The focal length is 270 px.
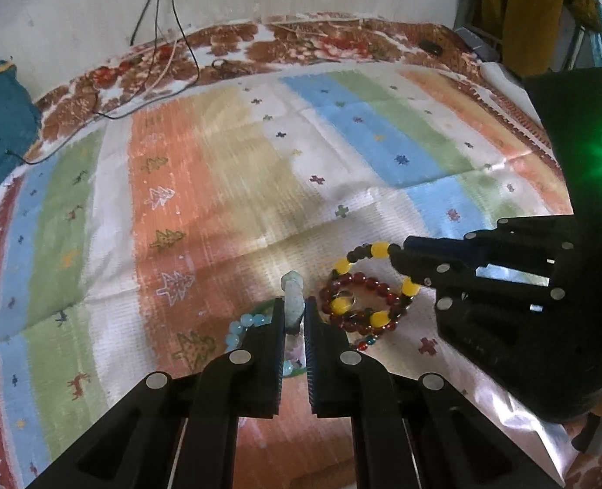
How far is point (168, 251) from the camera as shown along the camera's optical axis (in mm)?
260

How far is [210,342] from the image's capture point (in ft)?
0.703

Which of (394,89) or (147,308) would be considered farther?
(394,89)

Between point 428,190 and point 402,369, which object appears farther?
point 428,190

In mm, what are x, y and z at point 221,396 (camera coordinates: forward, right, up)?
(57, -20, -38)

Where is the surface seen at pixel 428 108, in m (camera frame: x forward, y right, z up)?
(0.480, 0.279, 0.295)

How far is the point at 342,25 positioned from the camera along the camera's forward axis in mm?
669

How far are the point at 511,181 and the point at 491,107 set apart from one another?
1.266ft

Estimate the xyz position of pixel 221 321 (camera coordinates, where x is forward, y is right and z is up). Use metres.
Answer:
(0.227, -0.072, -0.069)

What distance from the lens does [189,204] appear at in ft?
0.975

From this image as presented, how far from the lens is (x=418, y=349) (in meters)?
0.215

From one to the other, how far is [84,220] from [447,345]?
451mm

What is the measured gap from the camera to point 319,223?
287 millimetres

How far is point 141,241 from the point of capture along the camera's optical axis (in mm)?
264

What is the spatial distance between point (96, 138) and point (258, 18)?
63.1 cm

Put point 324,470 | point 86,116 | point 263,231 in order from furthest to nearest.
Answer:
point 86,116, point 263,231, point 324,470

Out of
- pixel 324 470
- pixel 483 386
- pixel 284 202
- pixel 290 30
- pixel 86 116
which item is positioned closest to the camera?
pixel 324 470

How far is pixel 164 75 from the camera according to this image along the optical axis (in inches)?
19.67

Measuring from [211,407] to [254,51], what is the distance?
30.18 inches

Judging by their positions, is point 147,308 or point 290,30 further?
point 290,30

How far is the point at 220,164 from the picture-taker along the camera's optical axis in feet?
1.103

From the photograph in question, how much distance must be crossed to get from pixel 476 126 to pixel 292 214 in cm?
50.5

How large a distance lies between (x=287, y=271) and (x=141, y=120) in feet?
1.333
